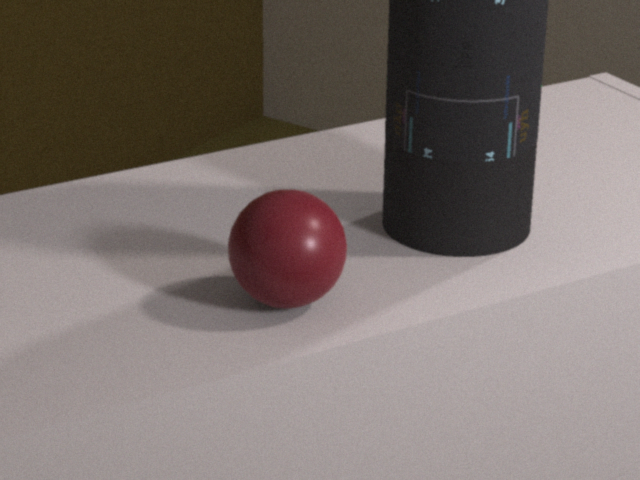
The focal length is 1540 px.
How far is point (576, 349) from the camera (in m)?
0.597
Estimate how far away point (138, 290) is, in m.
0.570
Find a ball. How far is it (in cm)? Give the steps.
Position in the image: (287, 248)
Opposite edges: (228, 248), (346, 248)
Apparent size = 346 − 228 = 118 px
True size ≈ 4.2 cm
Depth = focal length × true size ÷ apparent size = 1540 × 4.2 ÷ 118 = 54.8 cm
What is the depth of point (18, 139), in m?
3.649
